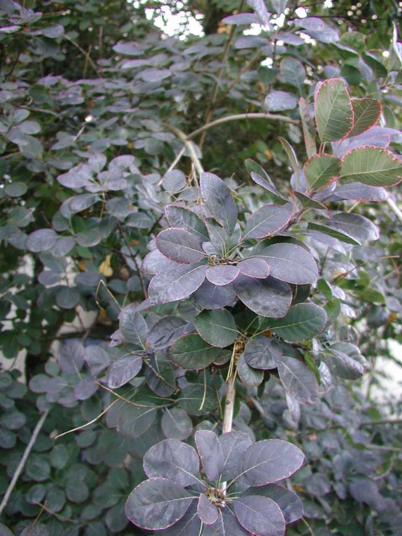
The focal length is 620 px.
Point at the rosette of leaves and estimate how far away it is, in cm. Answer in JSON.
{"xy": [216, 486], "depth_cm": 53.3}
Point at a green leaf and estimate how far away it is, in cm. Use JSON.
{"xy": [333, 110], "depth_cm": 54.4}
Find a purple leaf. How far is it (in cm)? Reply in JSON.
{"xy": [157, 504], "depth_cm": 50.3}
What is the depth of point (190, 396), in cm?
65.6
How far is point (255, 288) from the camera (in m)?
0.554
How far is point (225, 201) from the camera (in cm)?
59.7
